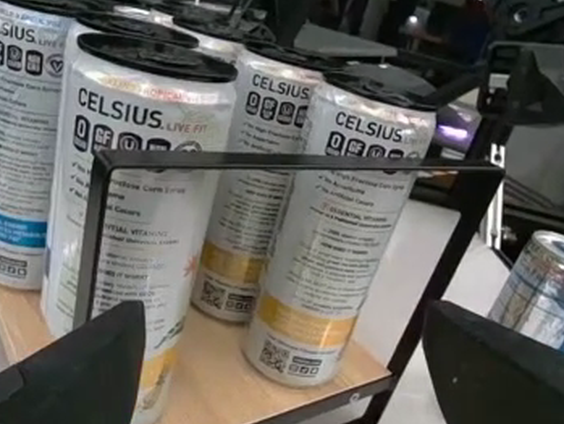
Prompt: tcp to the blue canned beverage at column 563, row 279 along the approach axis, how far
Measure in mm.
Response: 174

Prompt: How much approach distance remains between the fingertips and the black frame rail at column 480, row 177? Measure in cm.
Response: 14.4

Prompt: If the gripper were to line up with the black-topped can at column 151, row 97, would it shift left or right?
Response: left

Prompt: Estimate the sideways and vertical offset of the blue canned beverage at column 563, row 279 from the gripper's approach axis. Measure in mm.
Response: 178 to the right, then 73 down

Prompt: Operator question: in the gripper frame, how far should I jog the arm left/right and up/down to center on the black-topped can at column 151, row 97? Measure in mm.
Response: 34 to the left, then 39 up

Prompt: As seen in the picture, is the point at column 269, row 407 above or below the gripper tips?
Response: below

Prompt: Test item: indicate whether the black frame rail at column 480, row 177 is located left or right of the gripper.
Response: right

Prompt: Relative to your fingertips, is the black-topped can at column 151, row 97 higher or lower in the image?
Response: higher

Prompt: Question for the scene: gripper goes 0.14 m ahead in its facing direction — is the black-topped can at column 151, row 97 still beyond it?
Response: nope

